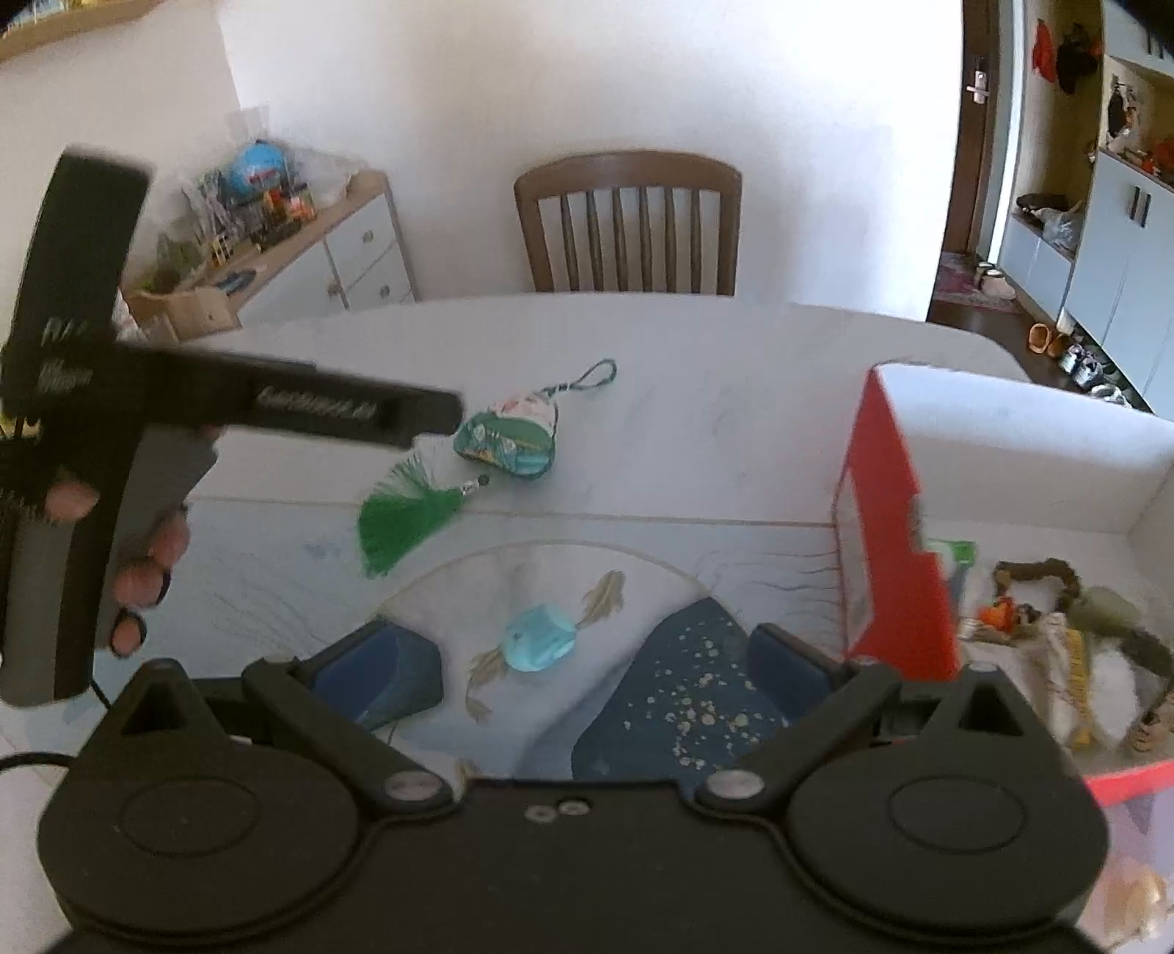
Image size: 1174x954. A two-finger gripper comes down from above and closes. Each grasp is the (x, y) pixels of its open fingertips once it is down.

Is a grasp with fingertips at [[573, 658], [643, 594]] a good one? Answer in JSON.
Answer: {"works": false, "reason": "finger_hits_object"}

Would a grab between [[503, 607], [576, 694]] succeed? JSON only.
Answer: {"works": true}

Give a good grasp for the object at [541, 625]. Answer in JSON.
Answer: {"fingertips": [[495, 671], [585, 624]]}

